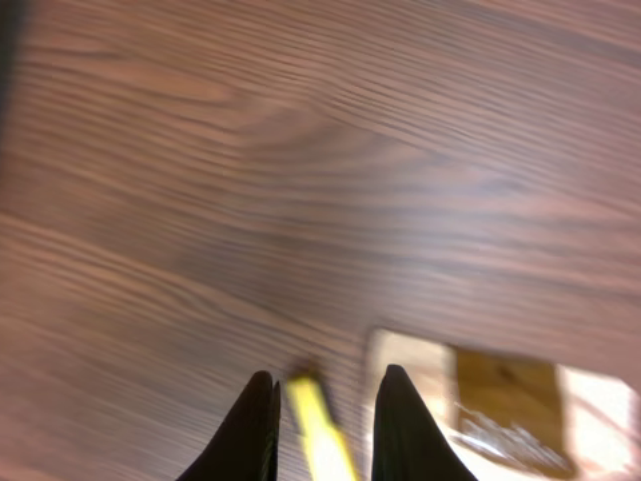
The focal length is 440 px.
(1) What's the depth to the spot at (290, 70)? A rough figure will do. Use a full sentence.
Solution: Measured from the camera, the spot at (290, 70) is 270 millimeters away.
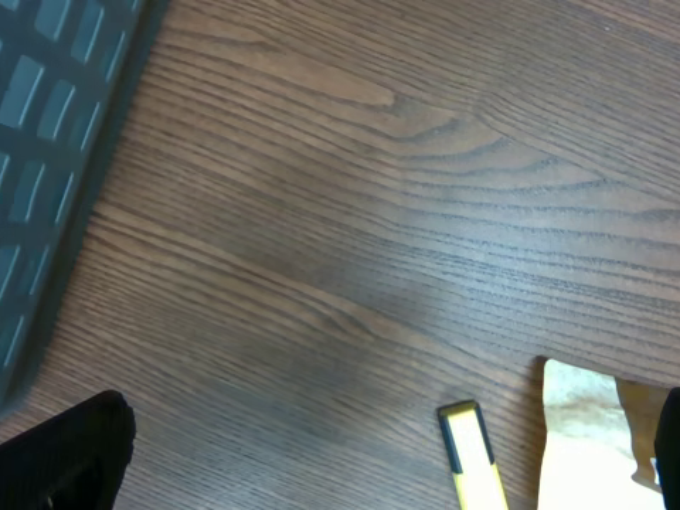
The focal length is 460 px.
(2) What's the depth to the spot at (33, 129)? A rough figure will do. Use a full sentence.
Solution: Measured from the camera, the spot at (33, 129) is 195 millimeters away.
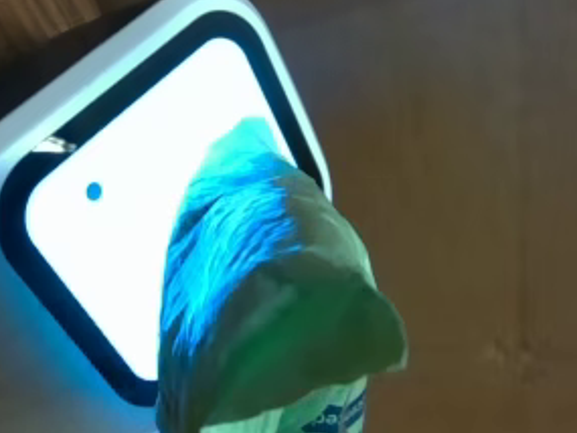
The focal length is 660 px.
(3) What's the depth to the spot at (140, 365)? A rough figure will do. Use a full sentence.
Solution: Measured from the camera, the spot at (140, 365) is 150 millimeters away.
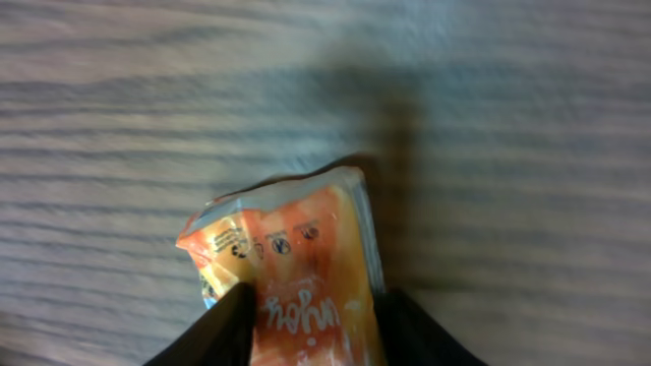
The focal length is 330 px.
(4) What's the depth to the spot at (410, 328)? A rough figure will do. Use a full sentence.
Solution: Measured from the camera, the spot at (410, 328) is 69 millimeters away.
